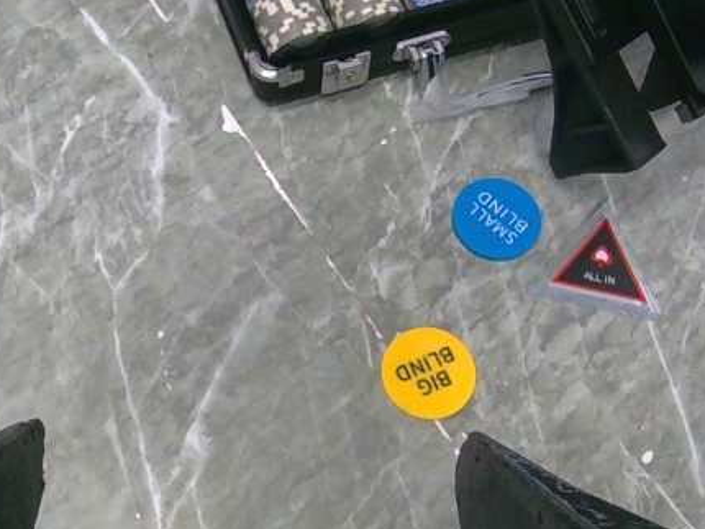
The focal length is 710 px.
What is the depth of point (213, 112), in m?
0.420
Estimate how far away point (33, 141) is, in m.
0.411
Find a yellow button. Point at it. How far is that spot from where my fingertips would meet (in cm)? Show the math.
Where the fingertips would meet: at (247, 441), depth: about 14.9 cm
Yellow button: at (425, 366), depth: about 37.4 cm
Forward = object depth - fingertip depth = 37.4 - 14.9 = 22.5 cm
Right of the fingertips: about 8.4 cm
Down from the fingertips: about -1.3 cm
Total distance = sqrt(forward^2 + right^2 + down^2) = sqrt(22.5^2 + 8.4^2 + (-1.3)^2) = 24.1 cm
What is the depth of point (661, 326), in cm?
38.8
